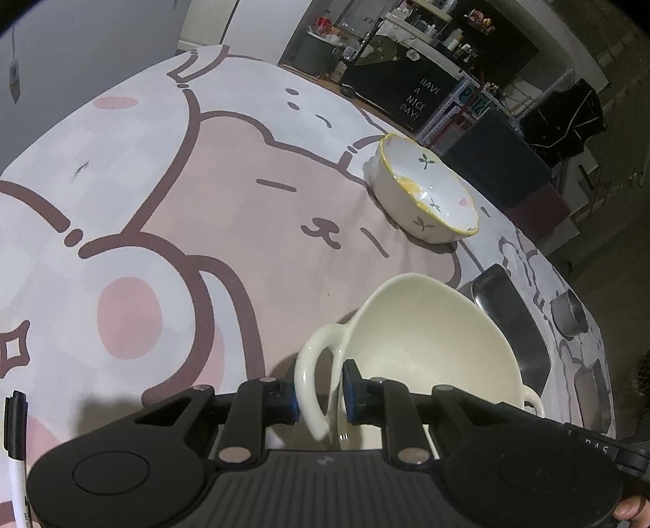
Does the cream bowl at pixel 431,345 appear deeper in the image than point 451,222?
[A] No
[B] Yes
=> [A]
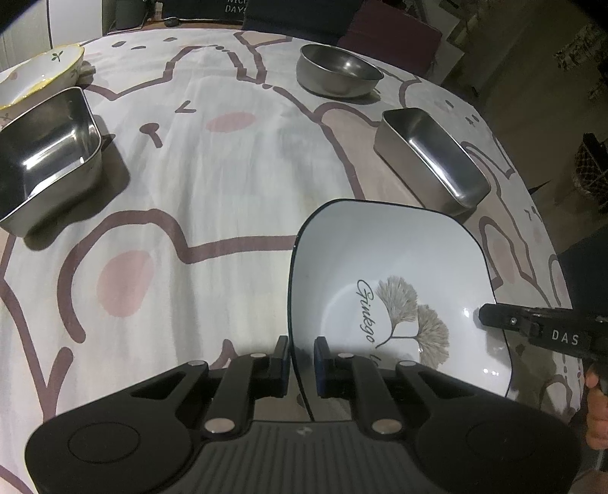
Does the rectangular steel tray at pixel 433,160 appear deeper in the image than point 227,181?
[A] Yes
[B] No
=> [A]
